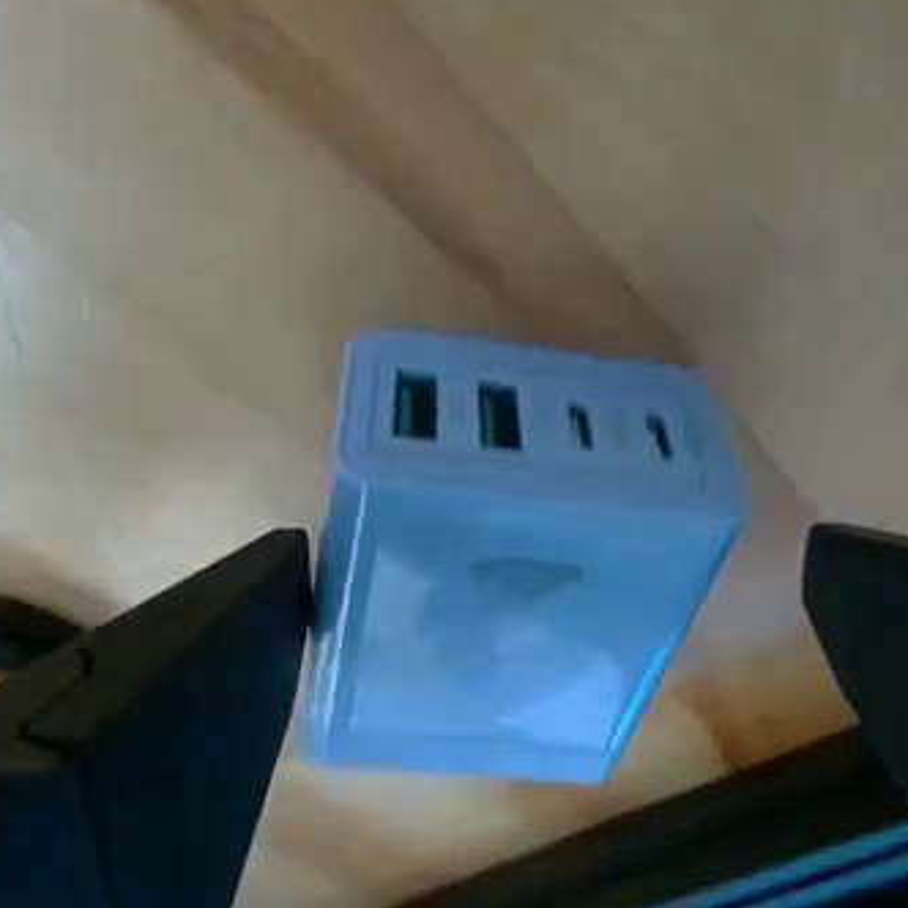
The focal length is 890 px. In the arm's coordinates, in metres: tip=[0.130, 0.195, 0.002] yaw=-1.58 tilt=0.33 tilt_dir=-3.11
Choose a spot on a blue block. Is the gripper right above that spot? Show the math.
Blue block: pixel (534, 518)
Going straight down, the gripper lands at: (574, 568)
Offset right in the image: about -0.006 m
Offset up in the image: about 0.020 m
Image right, in the arm's axes = (cos(yaw), sin(yaw)) = (cos(-1.58), sin(-1.58)) = (-0.009, -1.000)
Image up, in the arm's axes = (-sin(yaw), cos(yaw)) = (1.000, -0.009)
Move = offset right * image right + offset up * image up = -0.006 * (-0.009, -1.000) + 0.020 * (1.000, -0.009) = (0.020, 0.006) m
Goal = tip + move = (0.130, 0.195) + (0.020, 0.006) = (0.150, 0.201) m
Length of the move = sqrt(0.020^2 + 0.006^2) = 0.021 m
Lined up (within 0.02 m)? 0.021 >= 0.02, so no
